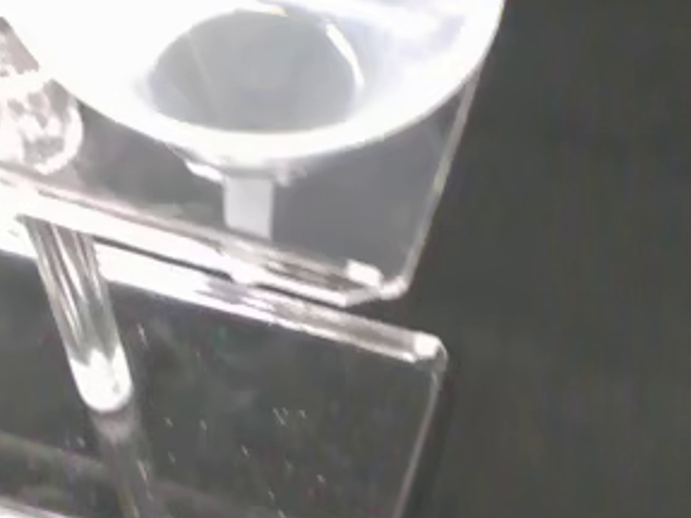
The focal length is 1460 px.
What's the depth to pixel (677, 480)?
~44.8 centimeters
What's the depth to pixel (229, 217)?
~29.0 centimeters
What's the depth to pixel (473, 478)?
~44.8 centimeters
